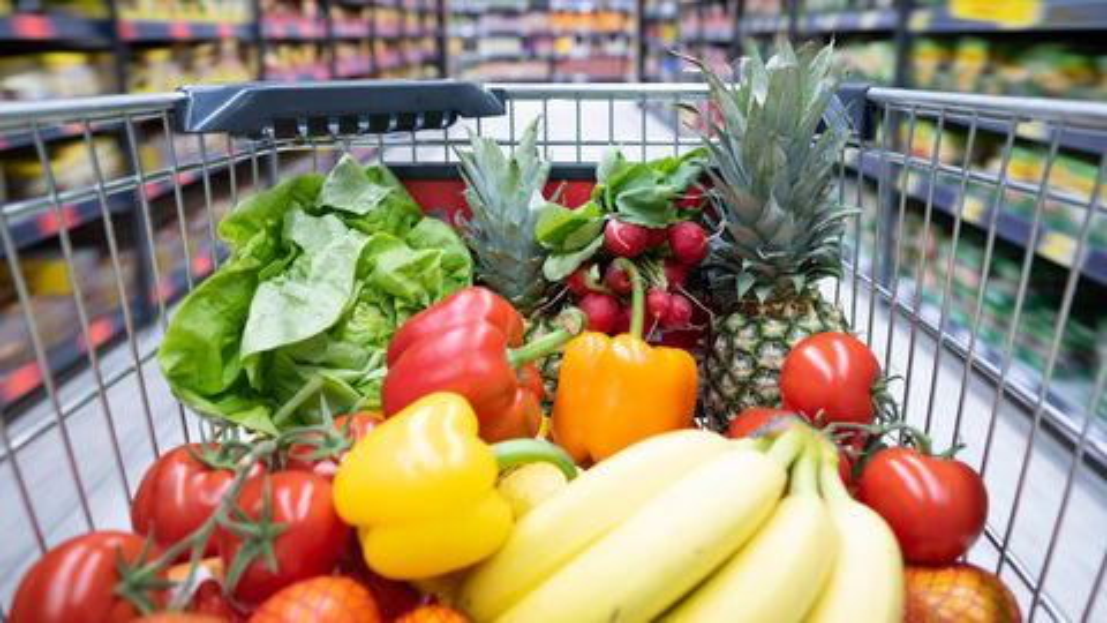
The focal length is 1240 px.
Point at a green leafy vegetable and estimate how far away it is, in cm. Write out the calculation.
Position in the image: (310, 298)
Opposite edges: (185, 402), (418, 206)
Apparent span = √((418 - 185)² + (402 - 206)²) = 304 px
Actual span ≈ 22.3 cm
Depth = focal length × actual span / apparent span = 1240 × 22.3 / 304 = 91.0 cm
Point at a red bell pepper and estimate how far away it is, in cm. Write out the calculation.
Position in the image: (471, 361)
Opposite edges: (393, 340), (540, 381)
Apparent span = √((540 - 393)² + (381 - 340)²) = 153 px
Actual span ≈ 9.3 cm
Depth = focal length × actual span / apparent span = 1240 × 9.3 / 153 = 75.4 cm
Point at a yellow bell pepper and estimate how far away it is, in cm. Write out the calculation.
Position in the image: (430, 490)
Opposite edges: (358, 531), (550, 444)
Apparent span = √((550 - 358)² + (531 - 444)²) = 211 px
Actual span ≈ 10.9 cm
Depth = focal length × actual span / apparent span = 1240 × 10.9 / 211 = 64.1 cm
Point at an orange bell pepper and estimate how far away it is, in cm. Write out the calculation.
Position in the image: (621, 388)
Opposite edges: (568, 451), (658, 347)
Apparent span = √((658 - 568)² + (451 - 347)²) = 138 px
Actual span ≈ 9.4 cm
Depth = focal length × actual span / apparent span = 1240 × 9.4 / 138 = 84.5 cm
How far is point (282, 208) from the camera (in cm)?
96.5
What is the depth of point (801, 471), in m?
0.68
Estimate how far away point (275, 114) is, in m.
0.86
